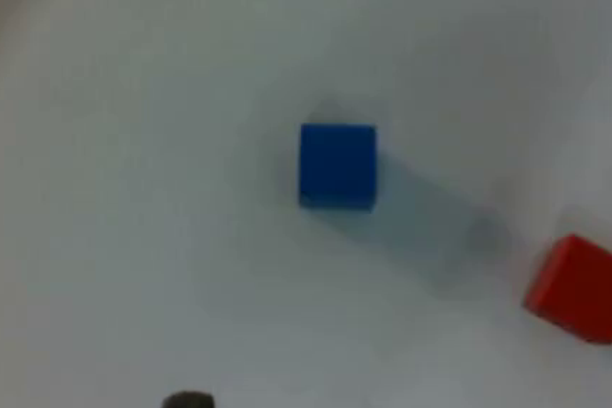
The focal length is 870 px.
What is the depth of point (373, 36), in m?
0.356
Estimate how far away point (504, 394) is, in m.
0.330
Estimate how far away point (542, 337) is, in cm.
33.3
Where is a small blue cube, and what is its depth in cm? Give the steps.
Pixel: (335, 151)
Edge pixels: (338, 124), (338, 207)
Size in pixels = 207 − 124 = 83 px
Actual size ≈ 3.2 cm
Depth = focal length × actual size / size in pixels = 870 × 3.2 / 83 = 33.5 cm
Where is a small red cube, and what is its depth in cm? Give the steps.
Pixel: (587, 287)
Edge pixels: (565, 328), (606, 251)
Size in pixels = √((606 − 565)² + (328 − 251)²) = 87 px
Actual size ≈ 3.1 cm
Depth = focal length × actual size / size in pixels = 870 × 3.1 / 87 = 31.0 cm
